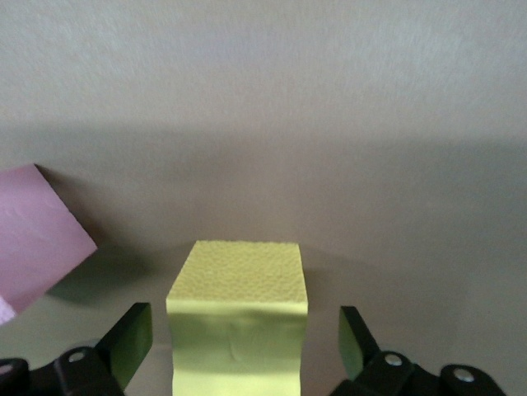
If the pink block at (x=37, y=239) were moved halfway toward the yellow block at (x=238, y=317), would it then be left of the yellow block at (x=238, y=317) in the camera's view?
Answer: Yes.
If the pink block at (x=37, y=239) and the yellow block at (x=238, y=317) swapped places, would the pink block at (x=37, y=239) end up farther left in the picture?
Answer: No.
